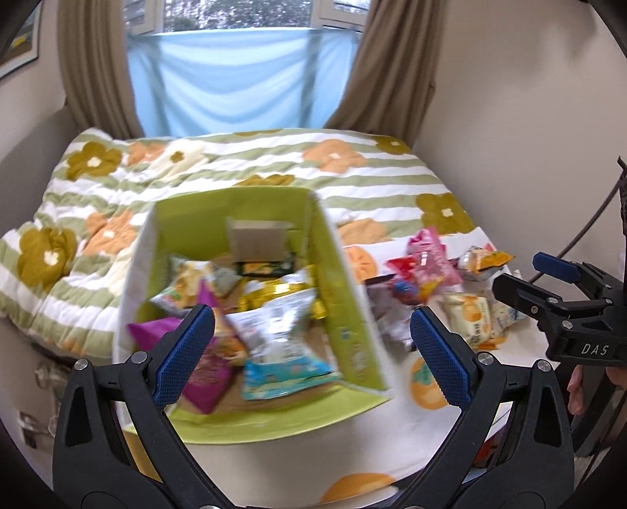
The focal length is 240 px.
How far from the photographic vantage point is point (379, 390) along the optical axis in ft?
0.62

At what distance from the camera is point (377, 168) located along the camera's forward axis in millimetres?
1021

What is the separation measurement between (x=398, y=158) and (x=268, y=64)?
87.0cm

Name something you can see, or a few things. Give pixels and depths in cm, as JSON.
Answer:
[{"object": "green-lined cardboard box", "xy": [235, 219], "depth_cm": 35.4}, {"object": "gold bag", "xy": [274, 294], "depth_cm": 31.5}, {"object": "pink bag", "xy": [427, 259], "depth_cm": 36.4}, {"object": "striped flower quilt", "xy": [196, 168], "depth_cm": 87.0}, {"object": "orange-yellow bag", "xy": [484, 260], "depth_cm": 35.5}, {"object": "purple bag", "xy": [204, 372], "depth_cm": 20.4}]

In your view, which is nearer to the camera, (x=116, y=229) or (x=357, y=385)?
(x=357, y=385)

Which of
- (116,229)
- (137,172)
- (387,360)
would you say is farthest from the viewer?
(137,172)

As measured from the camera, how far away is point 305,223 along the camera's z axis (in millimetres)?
374

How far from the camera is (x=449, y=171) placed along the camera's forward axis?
1110mm

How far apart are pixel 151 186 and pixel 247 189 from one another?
0.71m

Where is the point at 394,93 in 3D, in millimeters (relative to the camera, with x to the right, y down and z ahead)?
(483, -897, 1208)

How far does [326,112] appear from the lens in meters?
1.31

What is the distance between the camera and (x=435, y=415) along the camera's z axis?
0.24 meters

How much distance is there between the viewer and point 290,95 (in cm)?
118.8

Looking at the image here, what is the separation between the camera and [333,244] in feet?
0.95

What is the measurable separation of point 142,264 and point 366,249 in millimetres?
375

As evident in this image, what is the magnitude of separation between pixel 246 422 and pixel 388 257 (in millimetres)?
358

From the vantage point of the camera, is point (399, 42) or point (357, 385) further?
point (399, 42)

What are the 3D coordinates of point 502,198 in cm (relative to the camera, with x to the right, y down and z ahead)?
(81.1, -18.7, 80.0)
